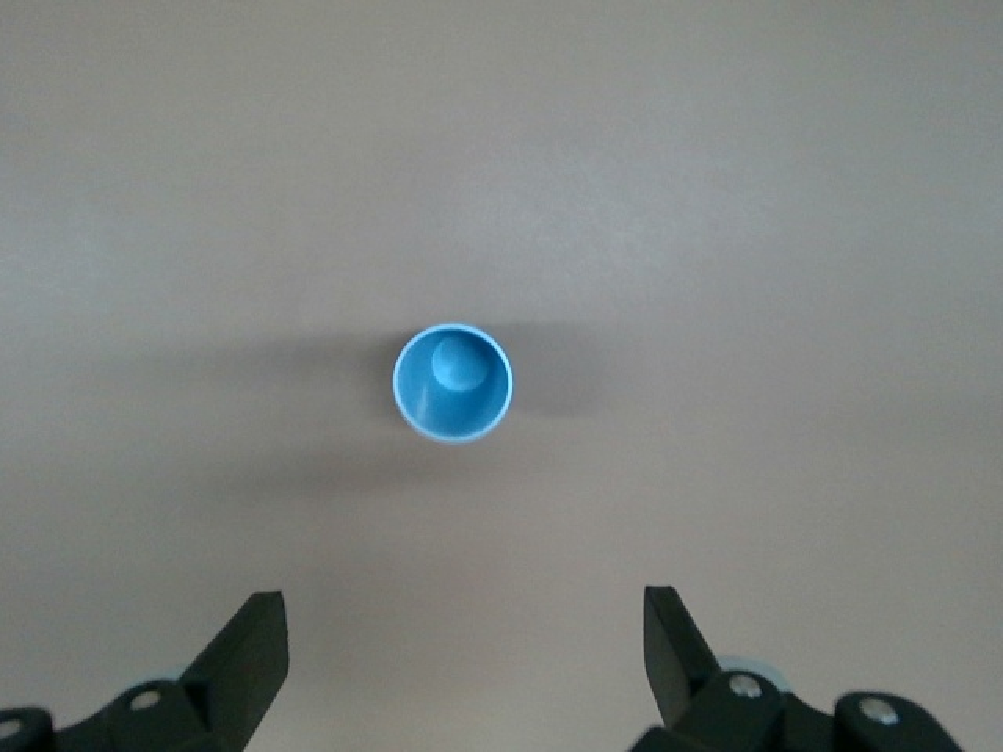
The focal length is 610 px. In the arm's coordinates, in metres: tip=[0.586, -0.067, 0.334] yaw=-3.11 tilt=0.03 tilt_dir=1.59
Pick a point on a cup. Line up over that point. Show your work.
Cup: at (455, 383)
Spot straight below the gripper: (487, 403)
Gap right in the image ≈ -0.027 m
Gap up in the image ≈ 0.009 m
Image right, in the arm's axes = (cos(yaw), sin(yaw)) = (cos(-3.11), sin(-3.11)) = (-1.000, -0.032)
Image up, in the arm's axes = (-sin(yaw), cos(yaw)) = (0.032, -1.000)
Move = gap right × image right + gap up × image up = -0.027 × (-1.000, -0.032) + 0.009 × (0.032, -1.000) = (0.027, -0.008) m
Target = tip + move = (0.586, -0.067) + (0.027, -0.008) = (0.613, -0.075) m
Distance to move = √(0.027² + (-0.008)²) = 0.028 m
Lined up before moving (within 0.02 m)? 0.028 ≥ 0.02, so no
